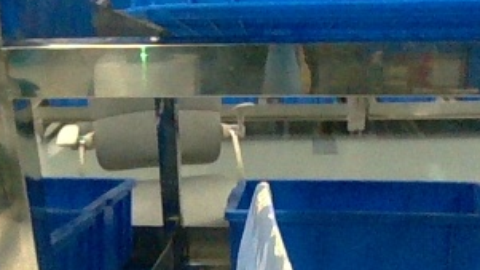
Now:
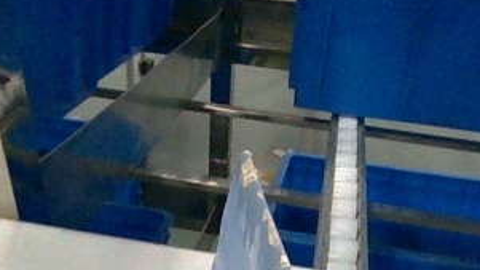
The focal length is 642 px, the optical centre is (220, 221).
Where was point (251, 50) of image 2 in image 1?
[197, 267]
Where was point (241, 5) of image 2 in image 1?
[187, 233]
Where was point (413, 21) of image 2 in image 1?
[315, 246]
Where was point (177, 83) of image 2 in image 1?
out of view
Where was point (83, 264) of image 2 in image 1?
out of view
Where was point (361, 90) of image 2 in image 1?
out of view
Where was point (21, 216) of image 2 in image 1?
out of view
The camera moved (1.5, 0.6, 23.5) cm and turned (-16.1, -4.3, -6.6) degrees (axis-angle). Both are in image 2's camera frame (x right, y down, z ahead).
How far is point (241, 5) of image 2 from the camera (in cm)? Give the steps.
Same point in image 1: (187, 233)
Lens distortion: small
Without the rotation = (187, 233) rotated by (16.1, 4.3, 6.6) degrees = (245, 48)
Parallax in y = 48 - 5 = 43 px
Pixels from centre = 48 - 221 = -173 px
Depth = (focal length * move down - pixels from centre * move ahead) / parallax = (642 * 0.6 - (-173) * 23.5) / 43 = (385.2 - (-4065.5)) / 43 = 4450.7 / 43 = 103.5 cm
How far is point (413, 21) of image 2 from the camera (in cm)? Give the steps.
Same point in image 1: (315, 246)
Lens distortion: small
Without the rotation = (315, 246) rotated by (16.1, 4.3, 6.6) degrees = (375, 76)
Parallax in y = 76 - 21 = 55 px
Pixels from centre = 76 - 221 = -145 px
Depth = (focal length * move down - pixels from centre * move ahead) / parallax = (642 * 0.6 - (-145) * 23.5) / 55 = (385.2 - (-3407.5)) / 55 = 3792.7 / 55 = 69.0 cm
